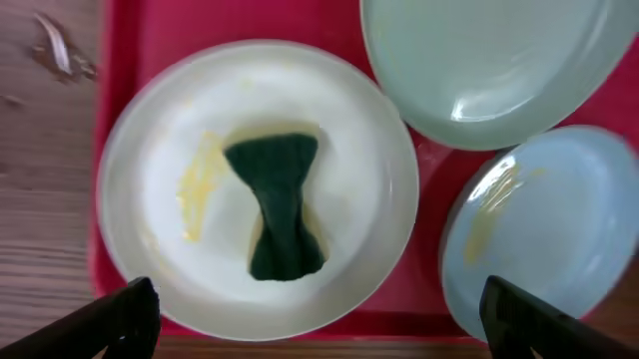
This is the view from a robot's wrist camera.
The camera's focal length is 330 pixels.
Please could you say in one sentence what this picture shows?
The picture shows a gripper's view from above of pale dishes on a red tray, with a dark green sponge-like item on a smeared white plate.

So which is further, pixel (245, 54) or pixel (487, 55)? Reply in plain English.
Comparing pixel (487, 55) and pixel (245, 54), the more distant object is pixel (487, 55).

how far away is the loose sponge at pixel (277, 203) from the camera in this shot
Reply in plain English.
The z-distance from the camera to the loose sponge at pixel (277, 203) is 182 mm.

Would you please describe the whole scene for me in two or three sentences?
A round white plate with yellowish smears sits on a red tray, with a dark green, pinched-in-the-middle item that looks like a sponge resting on it. Two more pale dishes are at the right, one of which also has a yellowish smear. The tray is on a brown wooden surface, and dark gripper fingers show at the bottom corners.

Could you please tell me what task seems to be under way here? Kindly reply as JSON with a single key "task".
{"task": "cleaning dirty dishes with a sponge"}

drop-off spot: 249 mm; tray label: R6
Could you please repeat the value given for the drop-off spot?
249 mm

